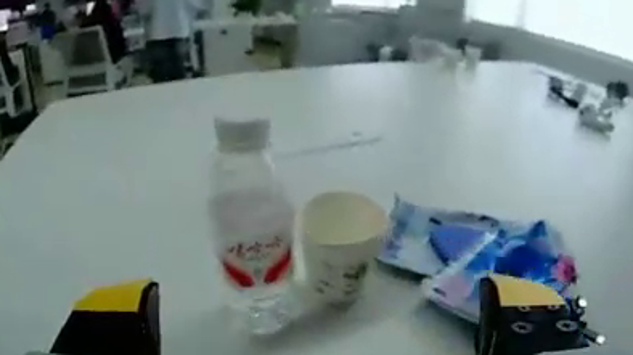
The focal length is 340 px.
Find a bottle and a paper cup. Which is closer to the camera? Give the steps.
Bottle: pixel (251, 209), depth ≈ 19.3 cm
Paper cup: pixel (344, 224), depth ≈ 26.4 cm
Comparison: 19.3 < 26.4
Answer: bottle
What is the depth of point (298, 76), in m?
1.031
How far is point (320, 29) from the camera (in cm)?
216.2
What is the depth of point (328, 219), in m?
0.270
